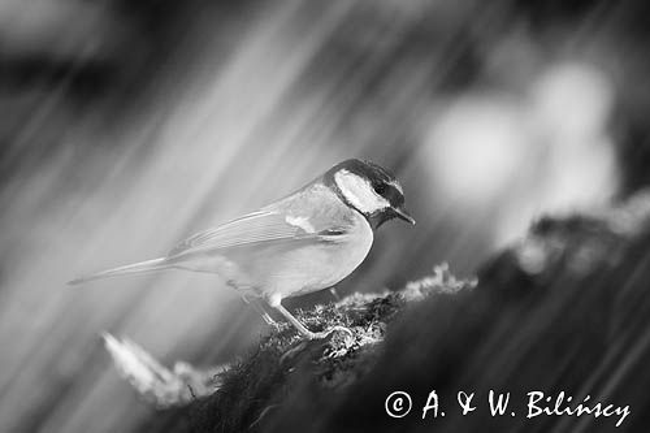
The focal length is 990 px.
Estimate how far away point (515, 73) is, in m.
0.402
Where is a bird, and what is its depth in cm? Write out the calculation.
Position in the image: (290, 239)
Endpoints: (72, 284), (402, 200)
Apparent size = sqrt((402 - 72)^2 + (284 - 200)^2) = 341 px
Real size: about 13.3 cm
Depth = focal length * real size / apparent size = 990 * 13.3 / 341 = 38.6 cm
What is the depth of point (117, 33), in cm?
41.8
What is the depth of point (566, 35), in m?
0.403
